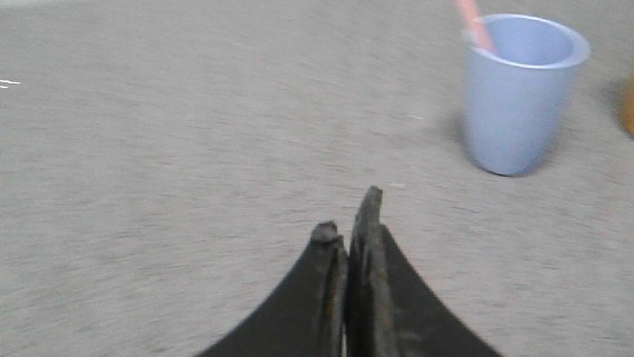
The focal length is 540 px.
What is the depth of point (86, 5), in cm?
66.2
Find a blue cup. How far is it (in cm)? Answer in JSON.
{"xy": [519, 86], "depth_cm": 36.6}
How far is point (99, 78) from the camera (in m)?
0.54
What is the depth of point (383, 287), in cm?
9.0
